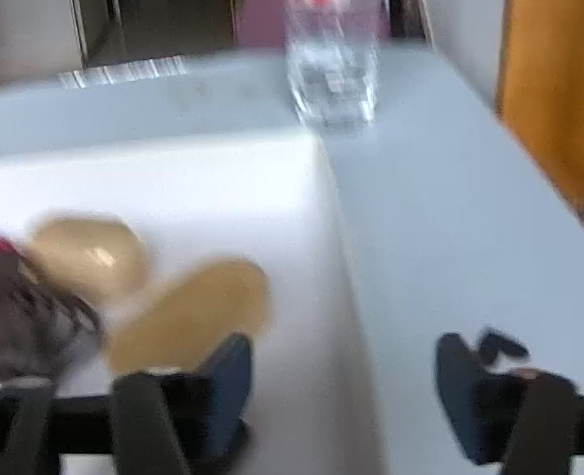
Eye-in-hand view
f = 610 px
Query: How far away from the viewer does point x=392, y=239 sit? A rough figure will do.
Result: About 0.36 metres
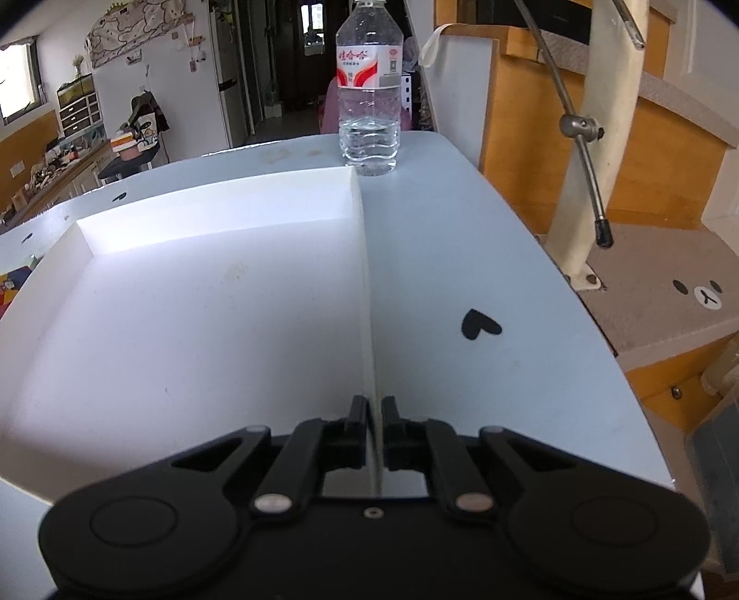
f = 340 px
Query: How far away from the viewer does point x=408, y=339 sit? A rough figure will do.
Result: About 0.21 metres
